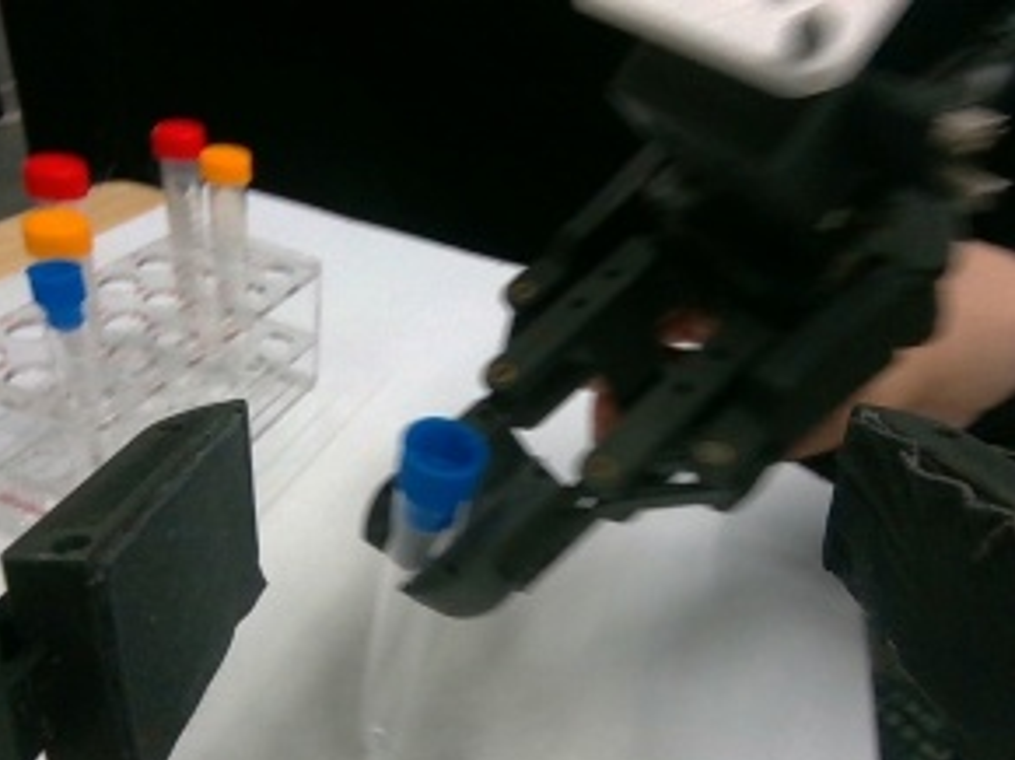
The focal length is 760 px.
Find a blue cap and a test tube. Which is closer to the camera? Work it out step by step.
Blue cap: pixel (442, 446), depth ≈ 15.7 cm
Test tube: pixel (222, 159), depth ≈ 33.0 cm
Compare the depths: 15.7 < 33.0
Closer: blue cap
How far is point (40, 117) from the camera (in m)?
1.329
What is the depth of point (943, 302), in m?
0.150
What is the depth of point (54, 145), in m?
1.370
